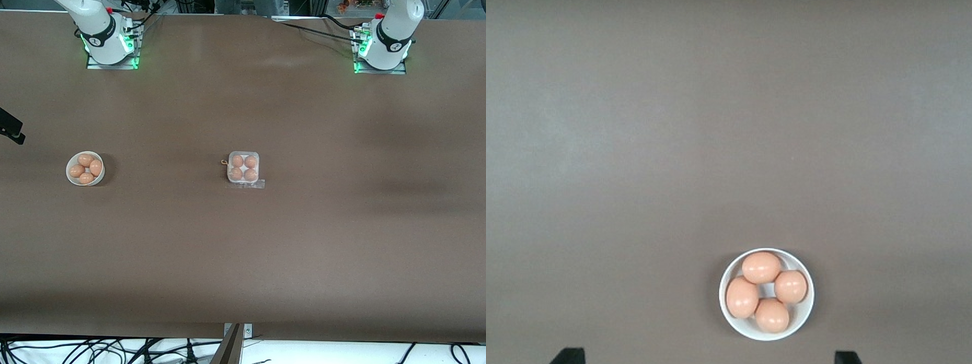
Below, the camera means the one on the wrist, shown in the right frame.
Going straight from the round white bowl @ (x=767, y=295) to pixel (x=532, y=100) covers 41.0 centimetres.
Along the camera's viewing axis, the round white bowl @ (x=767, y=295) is 54.5 centimetres out.
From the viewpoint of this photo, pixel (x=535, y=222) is 58.8 centimetres away.
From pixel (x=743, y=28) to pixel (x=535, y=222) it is 38.6 centimetres.
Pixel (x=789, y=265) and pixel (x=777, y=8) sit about 34.1 centimetres from each other.
